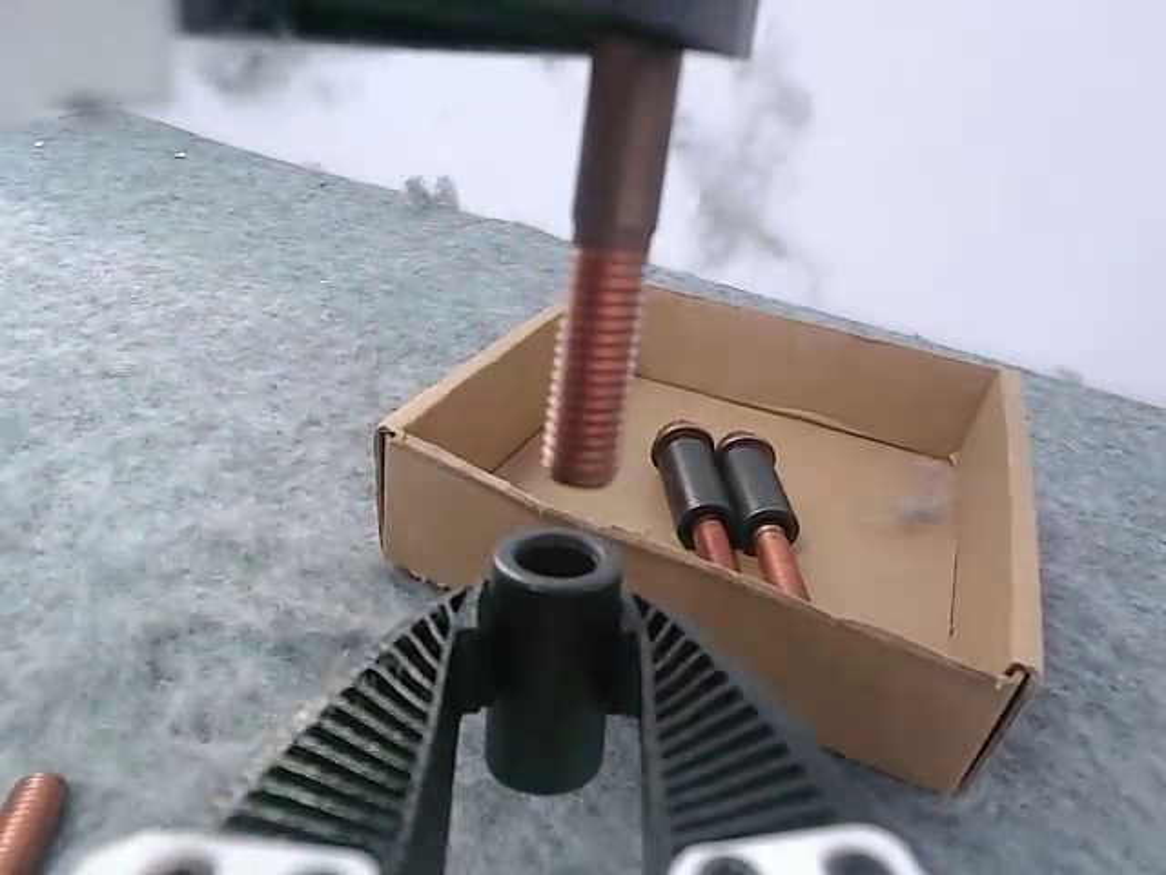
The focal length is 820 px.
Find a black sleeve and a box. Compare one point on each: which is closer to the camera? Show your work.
Black sleeve: pixel (549, 653), depth ~ 11.3 cm
Box: pixel (993, 478), depth ~ 23.9 cm
Comparison: 11.3 < 23.9
Answer: black sleeve
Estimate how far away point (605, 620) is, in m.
0.12
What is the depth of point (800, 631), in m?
0.17
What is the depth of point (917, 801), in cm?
17.8
